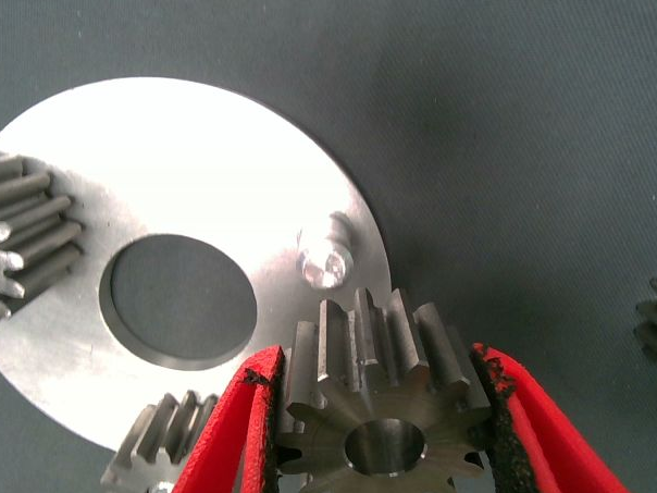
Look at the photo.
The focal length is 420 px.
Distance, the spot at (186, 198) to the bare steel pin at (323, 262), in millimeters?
49 mm
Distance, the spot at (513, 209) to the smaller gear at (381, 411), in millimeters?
90 mm
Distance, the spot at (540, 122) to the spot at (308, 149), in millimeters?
72 mm
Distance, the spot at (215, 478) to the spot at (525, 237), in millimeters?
119 mm
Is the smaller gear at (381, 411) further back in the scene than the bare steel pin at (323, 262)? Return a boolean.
false
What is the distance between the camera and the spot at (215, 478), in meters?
0.066 m
